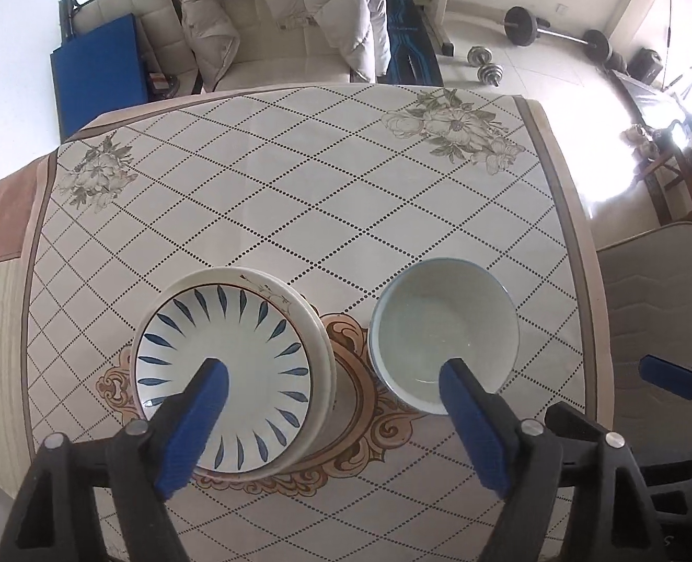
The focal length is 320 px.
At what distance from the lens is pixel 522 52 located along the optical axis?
4.669 ft

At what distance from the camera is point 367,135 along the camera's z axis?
375mm

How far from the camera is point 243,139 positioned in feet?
1.233

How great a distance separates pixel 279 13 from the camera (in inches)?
25.40

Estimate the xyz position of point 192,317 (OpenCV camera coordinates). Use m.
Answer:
(-0.153, 0.038, 0.294)

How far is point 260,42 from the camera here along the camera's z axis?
0.729m

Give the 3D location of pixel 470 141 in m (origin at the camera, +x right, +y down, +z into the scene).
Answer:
(0.168, -0.184, 0.375)

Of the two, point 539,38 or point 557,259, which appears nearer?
point 557,259

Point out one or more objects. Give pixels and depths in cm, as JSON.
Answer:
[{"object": "brown scroll medallion", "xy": [356, 420], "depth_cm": 29.8}]

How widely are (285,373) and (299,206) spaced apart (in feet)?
0.597

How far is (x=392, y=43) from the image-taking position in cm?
116.5

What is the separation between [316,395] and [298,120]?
0.333 meters

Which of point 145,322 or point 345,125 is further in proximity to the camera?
point 345,125

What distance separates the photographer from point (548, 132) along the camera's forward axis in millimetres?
383

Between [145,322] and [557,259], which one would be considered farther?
[557,259]

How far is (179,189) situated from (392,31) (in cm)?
141.4

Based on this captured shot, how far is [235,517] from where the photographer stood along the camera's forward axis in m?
0.268

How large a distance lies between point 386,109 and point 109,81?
33.97 inches
